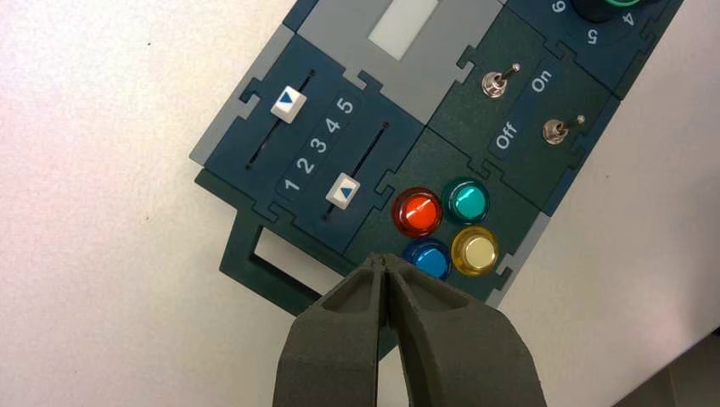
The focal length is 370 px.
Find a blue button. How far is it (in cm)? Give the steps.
Pixel: (427, 259)
Endpoints: (410, 244), (449, 267)
Apparent size = √((449 - 410)² + (267 - 244)²) = 45 px
Real size ≈ 2.8 cm
Distance = focal length · real size / apparent size = 370 · 2.8 / 45 = 23.0 cm
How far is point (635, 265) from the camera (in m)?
0.325
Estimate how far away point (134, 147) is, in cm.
23.3
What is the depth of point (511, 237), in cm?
24.5
